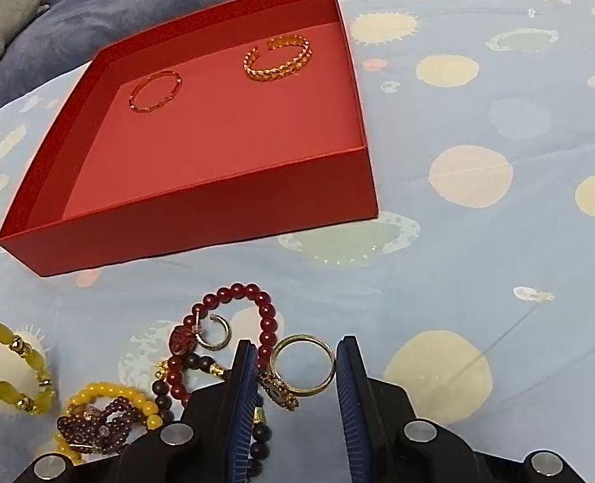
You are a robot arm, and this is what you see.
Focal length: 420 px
depth reading for the spot at (x=264, y=303) = 20.4 centimeters
the spot at (x=276, y=285) camera distance = 21.1 centimeters
direct distance the spot at (x=444, y=287)–the spot at (x=433, y=369) = 4.0 centimeters
3D distance between the spot at (x=276, y=285) and the spot at (x=264, y=303) = 1.2 centimeters
the spot at (x=444, y=287) depth (from camera) = 18.6 centimeters
estimated 3D distance, the spot at (x=129, y=322) to the spot at (x=431, y=56) = 28.0 centimeters
